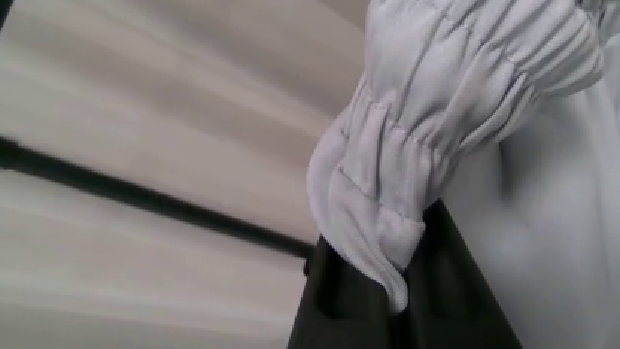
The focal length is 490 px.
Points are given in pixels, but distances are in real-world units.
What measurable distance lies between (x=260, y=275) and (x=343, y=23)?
69.9 centimetres

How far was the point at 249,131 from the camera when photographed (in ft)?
3.923

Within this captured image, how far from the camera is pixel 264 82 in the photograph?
3.825 feet

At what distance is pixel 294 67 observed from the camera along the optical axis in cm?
119.1

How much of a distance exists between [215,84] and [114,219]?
373 millimetres

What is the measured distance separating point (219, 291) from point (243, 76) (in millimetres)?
564

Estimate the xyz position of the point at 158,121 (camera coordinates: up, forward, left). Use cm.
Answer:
(11.5, 107.4, 32.5)

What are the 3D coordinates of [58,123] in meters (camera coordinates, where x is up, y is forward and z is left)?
(0.100, 0.973, 0.488)

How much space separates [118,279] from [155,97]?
43.0 centimetres

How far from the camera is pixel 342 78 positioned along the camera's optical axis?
125.6 cm

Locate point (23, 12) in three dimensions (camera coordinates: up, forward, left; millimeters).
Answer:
(280, 865, 495)

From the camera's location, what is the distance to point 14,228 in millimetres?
989

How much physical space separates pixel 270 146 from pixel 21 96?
544 millimetres

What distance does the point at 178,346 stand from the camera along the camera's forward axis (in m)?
1.287

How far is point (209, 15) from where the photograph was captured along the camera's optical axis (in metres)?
1.052

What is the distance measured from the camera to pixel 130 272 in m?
1.145

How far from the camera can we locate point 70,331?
112.3 centimetres

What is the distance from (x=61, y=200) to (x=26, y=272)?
0.564 ft
